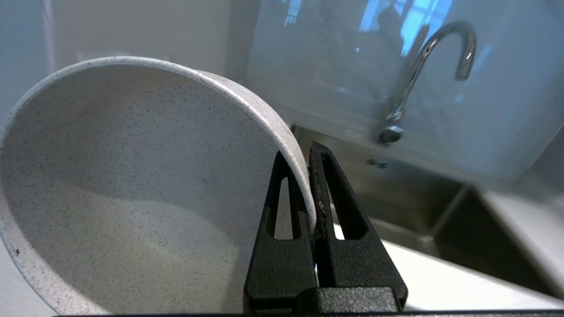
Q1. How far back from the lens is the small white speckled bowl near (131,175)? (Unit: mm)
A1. 155 mm

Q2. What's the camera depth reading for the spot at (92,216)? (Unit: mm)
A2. 151 mm

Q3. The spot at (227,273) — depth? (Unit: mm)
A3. 160 mm

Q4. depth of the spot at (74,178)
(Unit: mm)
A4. 143 mm

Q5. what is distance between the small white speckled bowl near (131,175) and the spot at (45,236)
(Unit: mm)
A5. 47 mm

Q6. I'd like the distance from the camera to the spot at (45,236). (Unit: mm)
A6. 138 mm

